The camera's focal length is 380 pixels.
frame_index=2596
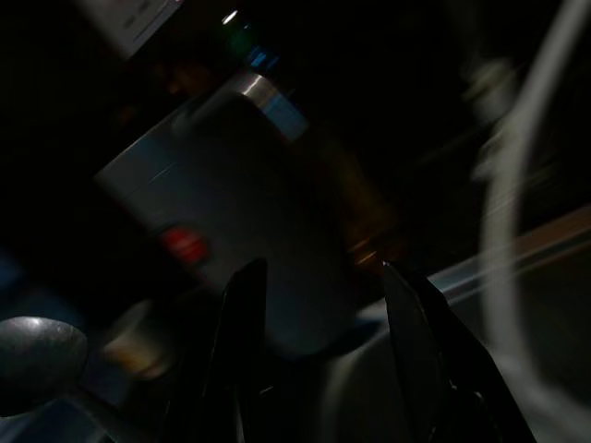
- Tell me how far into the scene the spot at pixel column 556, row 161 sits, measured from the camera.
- 33.5 centimeters
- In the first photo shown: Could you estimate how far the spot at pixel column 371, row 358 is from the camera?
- 36.5 centimeters
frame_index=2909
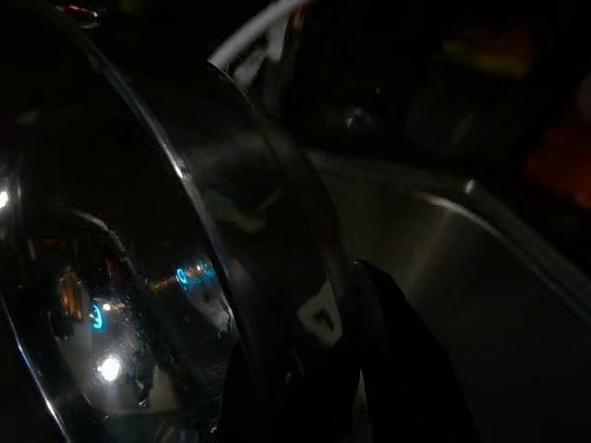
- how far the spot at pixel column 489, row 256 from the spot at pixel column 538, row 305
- 6.9 centimeters
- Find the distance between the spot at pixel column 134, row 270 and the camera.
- 16.2 centimeters
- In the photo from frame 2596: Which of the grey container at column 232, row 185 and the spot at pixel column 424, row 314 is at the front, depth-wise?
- the spot at pixel column 424, row 314
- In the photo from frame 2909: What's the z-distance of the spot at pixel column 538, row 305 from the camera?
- 34.8 centimeters
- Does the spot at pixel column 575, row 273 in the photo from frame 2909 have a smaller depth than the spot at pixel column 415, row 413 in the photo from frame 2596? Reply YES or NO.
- NO
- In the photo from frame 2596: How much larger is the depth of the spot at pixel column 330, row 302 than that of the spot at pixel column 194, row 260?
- 4.9 centimeters
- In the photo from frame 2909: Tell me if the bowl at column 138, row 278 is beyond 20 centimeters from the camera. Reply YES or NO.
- NO
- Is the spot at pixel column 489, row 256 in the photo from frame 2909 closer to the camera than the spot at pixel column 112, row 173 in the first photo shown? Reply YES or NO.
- NO
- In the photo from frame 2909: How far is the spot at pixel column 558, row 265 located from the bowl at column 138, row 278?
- 37.4 centimeters
